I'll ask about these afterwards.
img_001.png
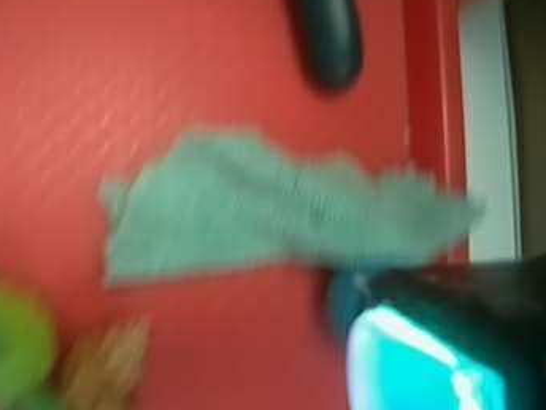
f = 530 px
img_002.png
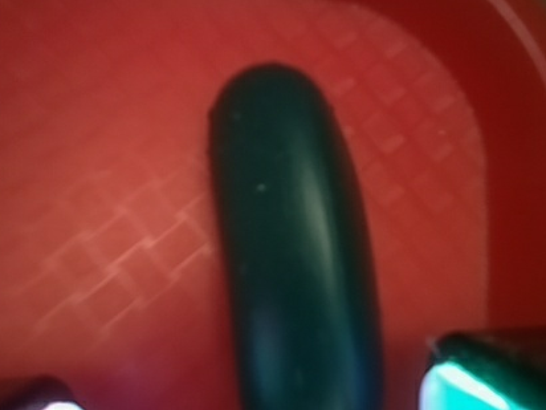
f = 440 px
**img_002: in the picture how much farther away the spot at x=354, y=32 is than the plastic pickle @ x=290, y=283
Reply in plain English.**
Around 3.4cm, I think.

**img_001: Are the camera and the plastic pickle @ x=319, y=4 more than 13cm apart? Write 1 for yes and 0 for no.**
1

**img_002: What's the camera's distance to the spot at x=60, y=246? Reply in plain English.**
Looks like 8.6cm.

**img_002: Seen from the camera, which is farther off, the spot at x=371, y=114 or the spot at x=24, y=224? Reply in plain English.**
The spot at x=371, y=114, by depth.

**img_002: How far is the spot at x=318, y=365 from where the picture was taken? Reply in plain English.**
Around 7.3cm.

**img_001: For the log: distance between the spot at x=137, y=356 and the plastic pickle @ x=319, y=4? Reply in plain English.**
Just about 16.0cm.

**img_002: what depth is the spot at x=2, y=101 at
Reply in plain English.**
9.1cm, roughly.

